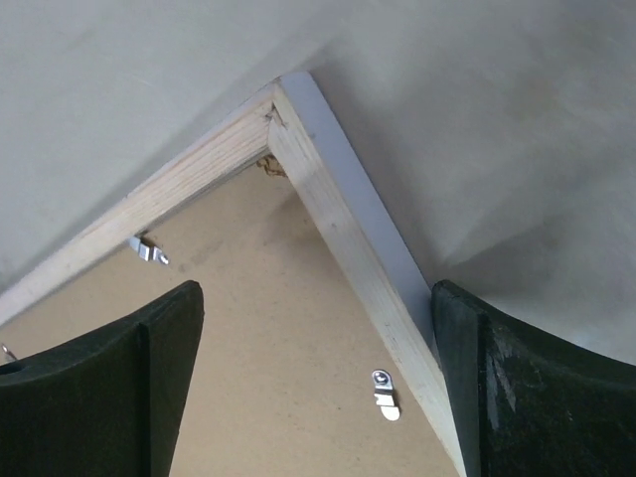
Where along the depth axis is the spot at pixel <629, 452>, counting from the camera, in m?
0.056m
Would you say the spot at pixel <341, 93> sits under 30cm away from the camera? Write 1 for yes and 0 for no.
1
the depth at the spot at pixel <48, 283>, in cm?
25.5cm
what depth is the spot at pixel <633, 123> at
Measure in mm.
106mm
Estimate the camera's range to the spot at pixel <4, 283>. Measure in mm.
310mm
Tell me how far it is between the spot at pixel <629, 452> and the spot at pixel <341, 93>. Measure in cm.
11.6cm
